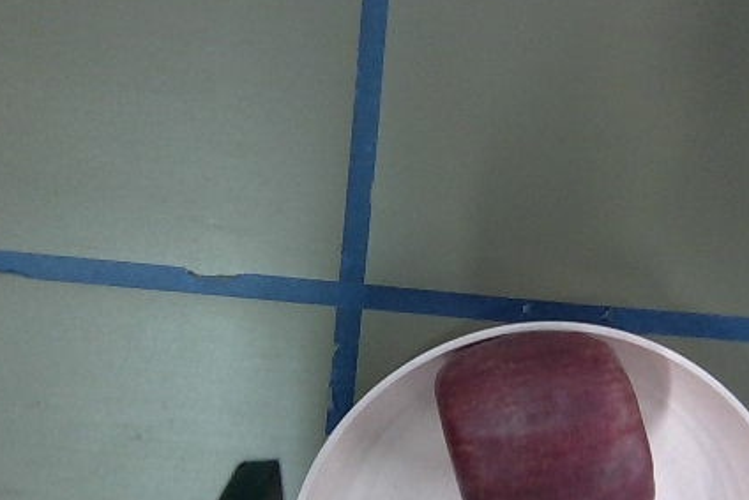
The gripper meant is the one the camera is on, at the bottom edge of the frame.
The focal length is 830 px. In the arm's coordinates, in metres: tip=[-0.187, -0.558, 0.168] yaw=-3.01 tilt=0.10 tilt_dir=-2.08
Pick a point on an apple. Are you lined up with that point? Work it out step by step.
Apple: pixel (539, 410)
Going straight down, the gripper lands at: (491, 360)
Error right in the image ≈ 0.013 m
Error up in the image ≈ -0.013 m
Image right, in the arm's axes = (cos(yaw), sin(yaw)) = (cos(-3.01), sin(-3.01)) = (-0.991, -0.131)
Image up, in the arm's axes = (-sin(yaw), cos(yaw)) = (0.131, -0.991)
Move = error right · image right + error up · image up = 0.013 · (-0.991, -0.131) + (-0.013) · (0.131, -0.991) = (-0.015, 0.011) m
New position = tip + move = (-0.187, -0.558) + (-0.015, 0.011) = (-0.202, -0.547) m
Distance to move = √((-0.015)² + 0.011²) = 0.019 m
Lined up (within 0.02 m)? 0.019 < 0.02, so yes
